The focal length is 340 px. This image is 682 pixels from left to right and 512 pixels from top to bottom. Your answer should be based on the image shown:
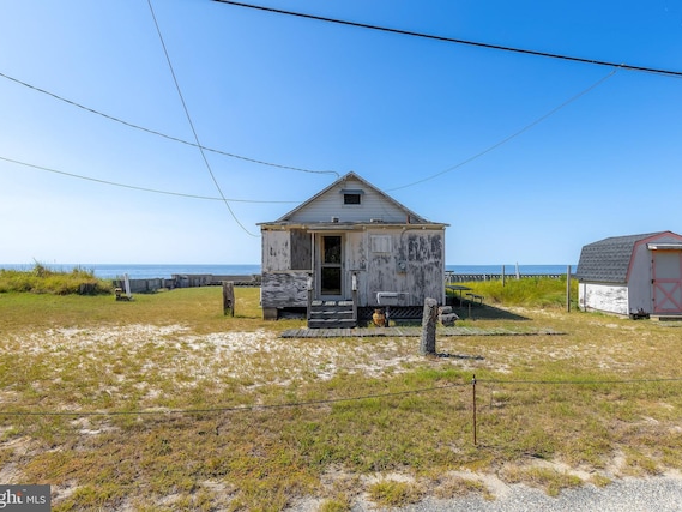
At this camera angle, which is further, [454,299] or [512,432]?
[454,299]

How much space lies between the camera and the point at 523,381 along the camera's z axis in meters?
6.07

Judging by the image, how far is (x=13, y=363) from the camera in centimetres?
746

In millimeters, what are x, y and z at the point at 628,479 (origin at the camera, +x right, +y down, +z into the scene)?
(2912, 2257, 3325)

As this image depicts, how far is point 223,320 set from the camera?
13.2 metres

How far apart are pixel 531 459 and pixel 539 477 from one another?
354 millimetres

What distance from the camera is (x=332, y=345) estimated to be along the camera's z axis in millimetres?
9260

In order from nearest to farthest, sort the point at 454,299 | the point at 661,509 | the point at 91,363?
the point at 661,509 < the point at 91,363 < the point at 454,299

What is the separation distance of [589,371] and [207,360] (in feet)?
26.8

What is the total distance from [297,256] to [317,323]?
3.01 meters

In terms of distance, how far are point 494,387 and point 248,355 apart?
545 cm

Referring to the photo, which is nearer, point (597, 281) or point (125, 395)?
point (125, 395)

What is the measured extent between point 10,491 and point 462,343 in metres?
8.93

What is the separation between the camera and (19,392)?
592cm

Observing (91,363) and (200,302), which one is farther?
(200,302)

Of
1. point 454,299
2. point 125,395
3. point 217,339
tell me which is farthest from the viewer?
point 454,299

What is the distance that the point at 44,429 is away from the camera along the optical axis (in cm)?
451

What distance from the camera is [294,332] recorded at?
1082 centimetres

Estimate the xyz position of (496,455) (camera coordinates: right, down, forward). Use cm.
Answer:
(178, 227, 379)

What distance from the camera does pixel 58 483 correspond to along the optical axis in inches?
135

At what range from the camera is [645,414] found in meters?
4.74

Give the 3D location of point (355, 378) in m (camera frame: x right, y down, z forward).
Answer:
(0.28, 2.34, 6.45)

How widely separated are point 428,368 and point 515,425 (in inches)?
102
